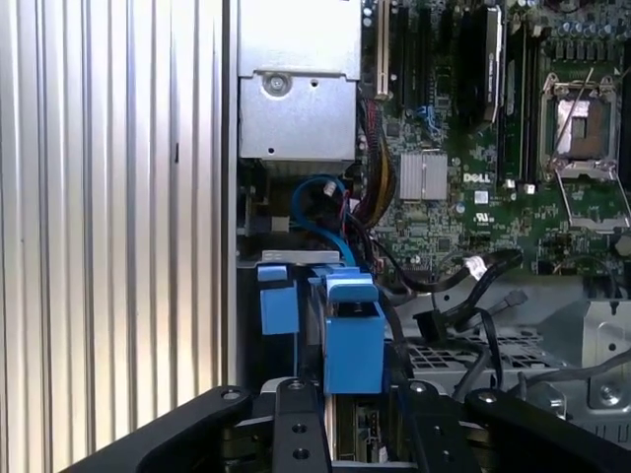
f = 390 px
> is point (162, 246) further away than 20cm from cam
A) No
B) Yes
B
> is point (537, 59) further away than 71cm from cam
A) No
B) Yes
A
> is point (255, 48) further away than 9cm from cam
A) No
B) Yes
B
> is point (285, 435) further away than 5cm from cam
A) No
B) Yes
B
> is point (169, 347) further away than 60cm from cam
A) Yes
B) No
B
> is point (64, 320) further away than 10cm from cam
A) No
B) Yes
B
